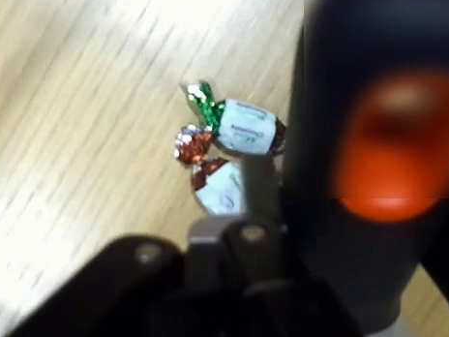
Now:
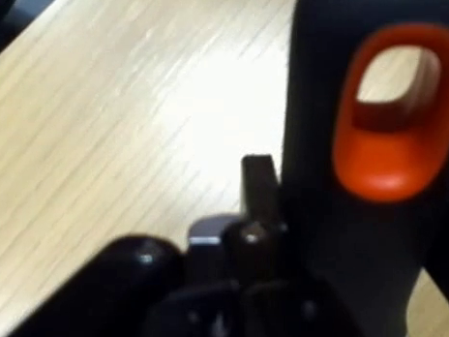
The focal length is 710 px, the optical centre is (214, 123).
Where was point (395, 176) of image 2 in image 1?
moved
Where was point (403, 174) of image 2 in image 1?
moved
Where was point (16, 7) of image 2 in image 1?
out of view
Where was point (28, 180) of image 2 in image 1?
out of view
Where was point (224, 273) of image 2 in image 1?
on the gripper
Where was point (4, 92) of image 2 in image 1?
out of view
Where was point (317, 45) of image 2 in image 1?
on the gripper
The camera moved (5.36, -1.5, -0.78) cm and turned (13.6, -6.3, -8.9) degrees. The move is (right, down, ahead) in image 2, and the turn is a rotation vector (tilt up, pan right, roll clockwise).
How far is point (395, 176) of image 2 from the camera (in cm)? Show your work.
In image 1: it moved, so can't triangulate
Estimated depth ≈ 12.6 cm
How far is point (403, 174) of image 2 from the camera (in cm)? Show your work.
In image 1: it moved, so can't triangulate
Estimated depth ≈ 12.6 cm
